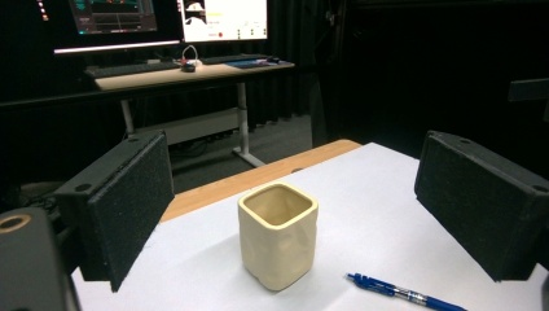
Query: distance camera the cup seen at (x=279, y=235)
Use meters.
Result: about 0.31 m
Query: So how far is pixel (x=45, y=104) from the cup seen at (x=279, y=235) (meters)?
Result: about 1.01 m
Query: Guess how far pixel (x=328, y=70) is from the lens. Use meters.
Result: about 1.60 m
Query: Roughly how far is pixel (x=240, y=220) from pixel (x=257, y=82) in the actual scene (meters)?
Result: about 2.32 m
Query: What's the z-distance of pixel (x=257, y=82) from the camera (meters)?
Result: about 2.54 m
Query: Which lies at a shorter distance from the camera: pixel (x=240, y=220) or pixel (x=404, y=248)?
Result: pixel (x=240, y=220)
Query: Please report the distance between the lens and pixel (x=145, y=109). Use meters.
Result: about 1.92 m
